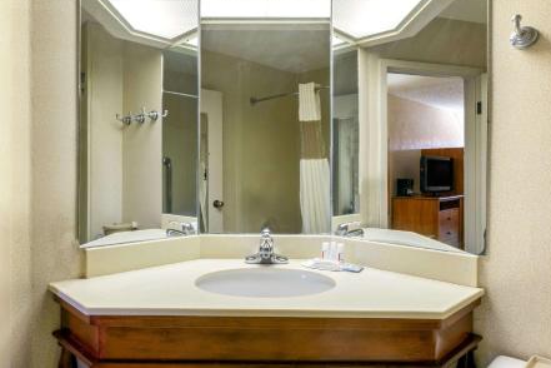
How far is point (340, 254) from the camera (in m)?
1.634
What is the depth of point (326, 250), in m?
1.658
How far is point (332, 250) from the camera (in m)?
1.640
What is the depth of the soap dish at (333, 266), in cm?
158.8
